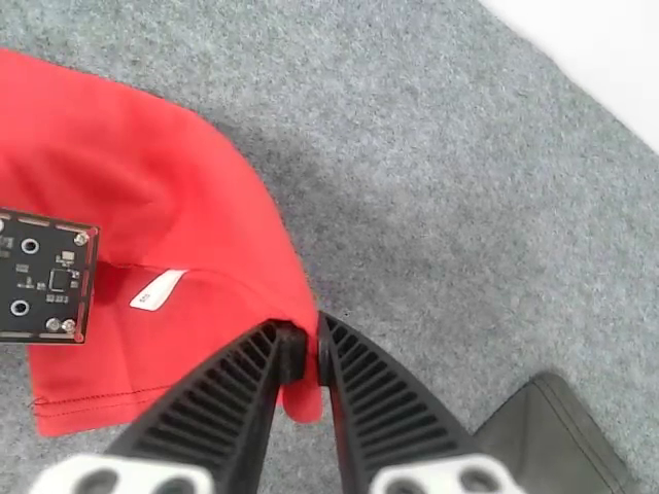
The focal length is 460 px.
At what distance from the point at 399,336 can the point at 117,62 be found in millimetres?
251

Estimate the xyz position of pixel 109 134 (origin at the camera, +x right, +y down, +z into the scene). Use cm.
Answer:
(-10.4, -5.1, 21.1)

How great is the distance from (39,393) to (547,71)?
0.415 metres

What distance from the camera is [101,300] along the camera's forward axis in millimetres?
244

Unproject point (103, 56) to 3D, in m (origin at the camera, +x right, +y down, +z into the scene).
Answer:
(-0.142, -0.115, 0.280)

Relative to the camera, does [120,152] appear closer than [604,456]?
Yes

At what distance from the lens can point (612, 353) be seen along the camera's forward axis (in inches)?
14.86

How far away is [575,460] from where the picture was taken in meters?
0.344

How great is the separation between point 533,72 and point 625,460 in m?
0.322

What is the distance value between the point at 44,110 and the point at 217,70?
0.121m

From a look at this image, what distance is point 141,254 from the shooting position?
0.759 ft

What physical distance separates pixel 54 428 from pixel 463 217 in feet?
0.957

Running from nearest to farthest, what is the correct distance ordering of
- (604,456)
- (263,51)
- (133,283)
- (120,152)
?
(120,152) < (133,283) < (263,51) < (604,456)

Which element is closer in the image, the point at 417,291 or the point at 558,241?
the point at 417,291

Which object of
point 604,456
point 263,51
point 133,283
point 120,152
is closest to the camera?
point 120,152

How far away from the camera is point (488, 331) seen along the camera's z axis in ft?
1.137

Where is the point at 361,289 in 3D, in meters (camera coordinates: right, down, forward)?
(0.015, 0.029, 0.319)

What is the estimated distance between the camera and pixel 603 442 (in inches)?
13.88

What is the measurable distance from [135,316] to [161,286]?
0.075 feet

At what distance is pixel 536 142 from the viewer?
0.367 m

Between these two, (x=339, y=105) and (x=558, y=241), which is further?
(x=558, y=241)

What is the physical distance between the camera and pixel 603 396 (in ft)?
1.224

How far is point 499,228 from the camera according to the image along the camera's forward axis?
13.90 inches
